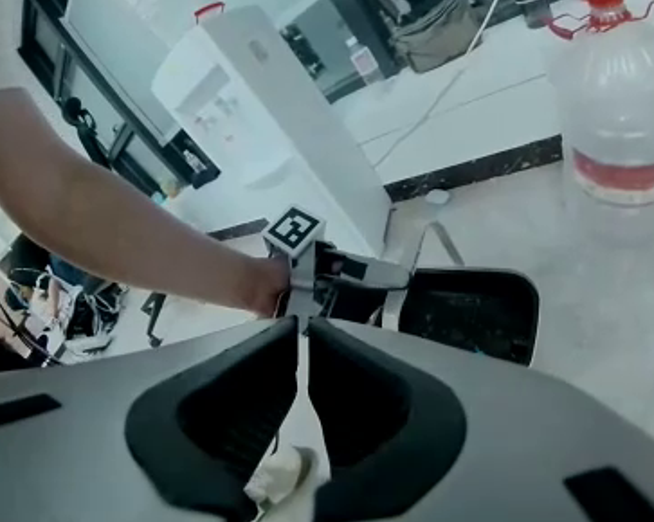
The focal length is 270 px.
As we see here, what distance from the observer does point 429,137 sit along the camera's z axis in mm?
745

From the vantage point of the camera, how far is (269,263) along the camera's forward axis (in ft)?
1.104

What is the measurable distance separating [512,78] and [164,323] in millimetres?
1759

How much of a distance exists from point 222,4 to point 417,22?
0.552 meters

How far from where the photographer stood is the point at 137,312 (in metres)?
1.600

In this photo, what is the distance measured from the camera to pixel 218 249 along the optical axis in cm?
29.7

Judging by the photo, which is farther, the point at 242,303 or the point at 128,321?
the point at 128,321

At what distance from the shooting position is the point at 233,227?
4.693 feet

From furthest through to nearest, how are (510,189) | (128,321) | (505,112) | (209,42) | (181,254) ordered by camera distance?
(128,321)
(510,189)
(505,112)
(209,42)
(181,254)

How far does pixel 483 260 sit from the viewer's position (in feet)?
2.219

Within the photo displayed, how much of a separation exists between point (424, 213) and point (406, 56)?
0.501 m

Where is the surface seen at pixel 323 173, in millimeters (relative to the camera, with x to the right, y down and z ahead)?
(-8, -227, 683)

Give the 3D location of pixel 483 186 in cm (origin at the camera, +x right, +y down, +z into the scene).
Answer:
(49.6, -21.5, 77.1)

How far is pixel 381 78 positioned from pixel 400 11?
33.7 centimetres

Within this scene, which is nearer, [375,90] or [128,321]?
[375,90]

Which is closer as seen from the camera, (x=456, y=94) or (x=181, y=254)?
(x=181, y=254)

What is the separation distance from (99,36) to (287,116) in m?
1.586

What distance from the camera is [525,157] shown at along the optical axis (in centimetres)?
67.7

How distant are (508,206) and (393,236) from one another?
36.7 centimetres

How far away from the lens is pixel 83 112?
87.8 cm

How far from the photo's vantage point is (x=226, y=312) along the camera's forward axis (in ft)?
3.692

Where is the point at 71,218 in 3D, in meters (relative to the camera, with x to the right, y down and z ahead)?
(-0.237, -0.027, 0.191)

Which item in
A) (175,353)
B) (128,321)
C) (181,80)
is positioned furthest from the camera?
(128,321)
